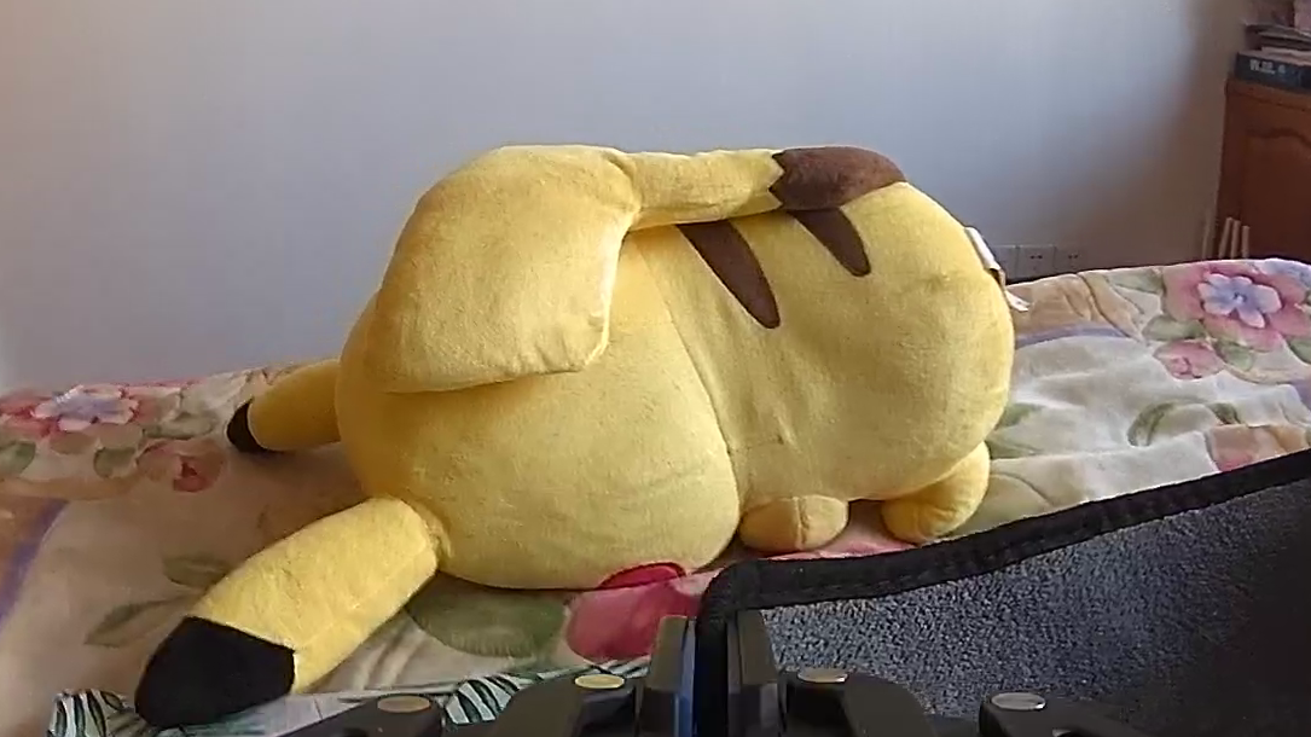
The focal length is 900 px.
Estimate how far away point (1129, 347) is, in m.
0.744
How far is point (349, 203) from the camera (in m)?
1.338
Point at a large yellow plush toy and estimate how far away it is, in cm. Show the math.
Location: (604, 363)
Edges: (484, 156), (592, 585)
Size in pixels = sqrt((592 - 484)^2 + (585 - 156)^2) = 442 px
Actual size ≈ 22.2 cm
Distance = focal length * actual size / size in pixels = 900 * 22.2 / 442 = 45.2 cm
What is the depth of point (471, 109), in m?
1.318
